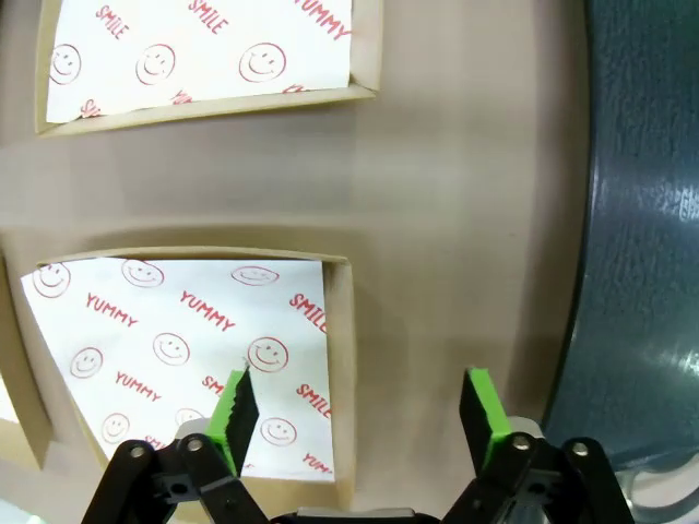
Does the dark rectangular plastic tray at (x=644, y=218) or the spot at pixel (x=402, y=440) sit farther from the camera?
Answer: The spot at pixel (x=402, y=440).
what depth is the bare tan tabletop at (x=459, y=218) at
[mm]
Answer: About 148 millimetres.
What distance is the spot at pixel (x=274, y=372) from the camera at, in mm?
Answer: About 166 millimetres.
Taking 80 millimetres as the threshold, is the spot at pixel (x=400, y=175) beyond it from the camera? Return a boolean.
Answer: True
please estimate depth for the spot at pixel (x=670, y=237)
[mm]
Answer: About 143 millimetres.
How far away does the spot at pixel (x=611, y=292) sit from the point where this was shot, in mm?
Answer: About 151 millimetres.
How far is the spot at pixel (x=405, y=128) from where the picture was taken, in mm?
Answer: About 138 millimetres.
